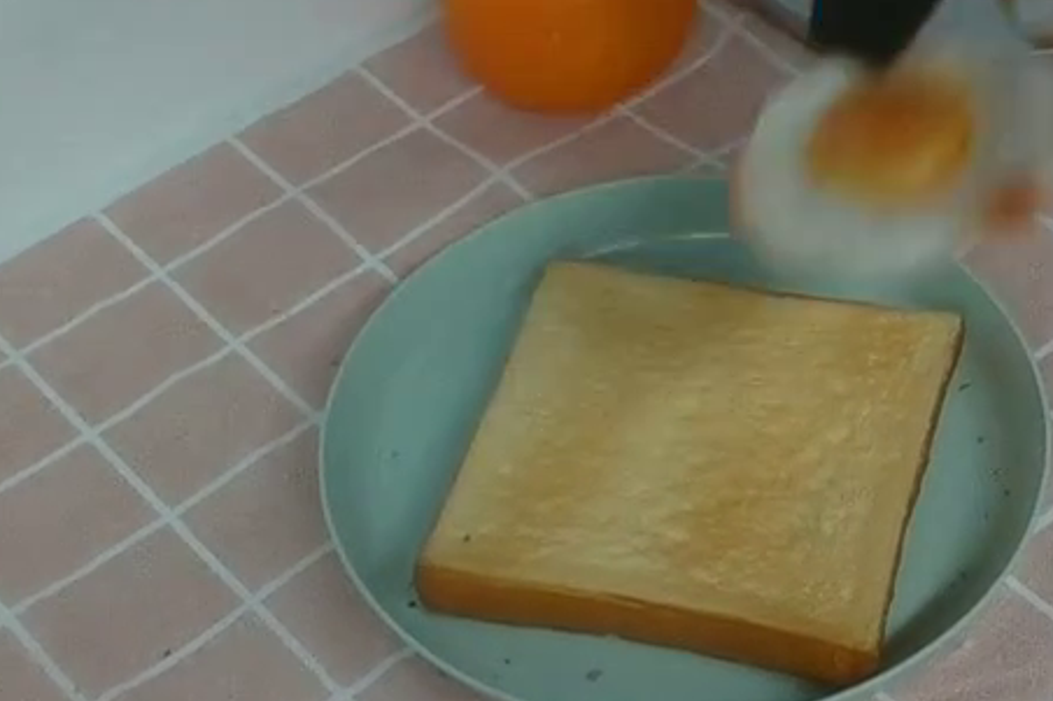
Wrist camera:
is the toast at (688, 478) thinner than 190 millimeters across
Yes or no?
yes
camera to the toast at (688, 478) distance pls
Somewhere near 534 millimeters.
